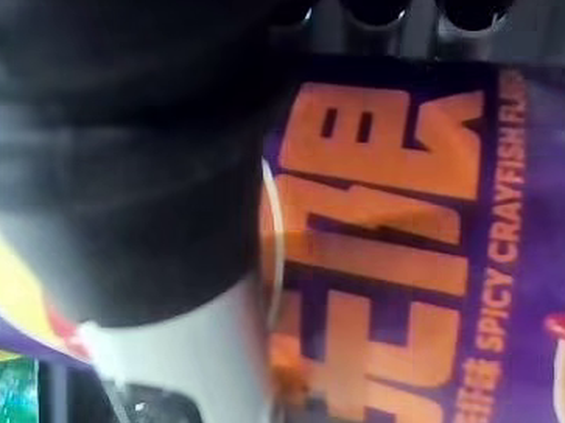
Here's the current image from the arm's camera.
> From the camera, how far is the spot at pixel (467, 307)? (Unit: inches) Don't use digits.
Three inches.
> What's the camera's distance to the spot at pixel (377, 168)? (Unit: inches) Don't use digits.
Three inches.
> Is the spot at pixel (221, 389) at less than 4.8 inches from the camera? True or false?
True.
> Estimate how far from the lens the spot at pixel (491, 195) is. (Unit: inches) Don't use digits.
Three inches.
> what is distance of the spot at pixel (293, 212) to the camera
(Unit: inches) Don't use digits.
Three inches.
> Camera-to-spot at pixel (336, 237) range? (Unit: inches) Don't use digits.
Three inches.
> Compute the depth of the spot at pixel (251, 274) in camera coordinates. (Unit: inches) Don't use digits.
Three inches.
